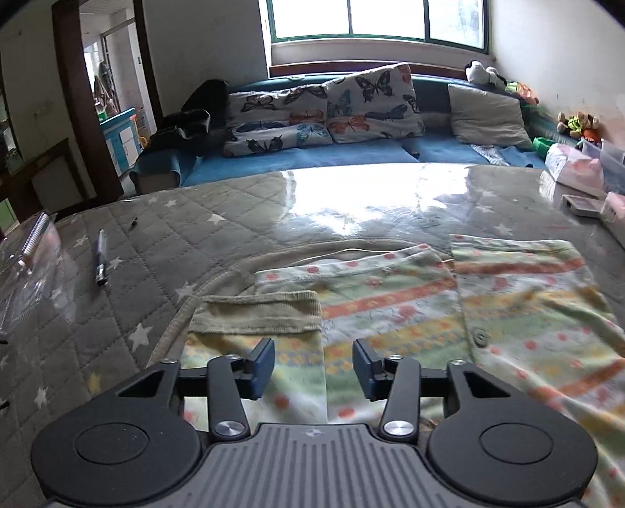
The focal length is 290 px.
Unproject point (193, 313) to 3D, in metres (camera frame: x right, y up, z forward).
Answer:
(-0.103, -0.033, 0.229)

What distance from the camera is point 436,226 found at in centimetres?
29.4

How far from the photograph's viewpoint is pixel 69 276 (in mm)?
283

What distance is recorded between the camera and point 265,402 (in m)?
0.169

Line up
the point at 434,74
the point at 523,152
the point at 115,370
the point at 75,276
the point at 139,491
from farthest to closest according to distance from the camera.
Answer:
the point at 434,74 > the point at 523,152 > the point at 75,276 > the point at 115,370 > the point at 139,491

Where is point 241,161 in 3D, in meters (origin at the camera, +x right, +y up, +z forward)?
(-0.374, 0.574, 1.370)

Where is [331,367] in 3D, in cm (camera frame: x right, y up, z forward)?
(1.1, -6.1, 18.6)

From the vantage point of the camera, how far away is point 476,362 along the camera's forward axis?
17.3cm

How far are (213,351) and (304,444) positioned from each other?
0.540 feet

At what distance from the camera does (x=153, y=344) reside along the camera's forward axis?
20.6 centimetres

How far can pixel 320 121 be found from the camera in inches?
60.54

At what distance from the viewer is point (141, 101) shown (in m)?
2.871

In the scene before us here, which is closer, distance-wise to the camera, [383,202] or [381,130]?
[383,202]

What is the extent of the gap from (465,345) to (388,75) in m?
1.803

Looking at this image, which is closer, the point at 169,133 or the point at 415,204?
the point at 415,204

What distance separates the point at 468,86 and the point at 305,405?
2186 millimetres

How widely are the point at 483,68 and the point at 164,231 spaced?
7.596 ft

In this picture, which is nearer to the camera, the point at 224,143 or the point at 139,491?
the point at 139,491

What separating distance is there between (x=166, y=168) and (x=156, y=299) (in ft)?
3.650

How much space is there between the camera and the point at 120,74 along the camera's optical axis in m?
2.540

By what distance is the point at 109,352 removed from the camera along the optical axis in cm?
19.9

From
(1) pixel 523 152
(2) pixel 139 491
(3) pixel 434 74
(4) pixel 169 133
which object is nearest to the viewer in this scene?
(2) pixel 139 491

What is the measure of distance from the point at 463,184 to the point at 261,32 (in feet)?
6.006
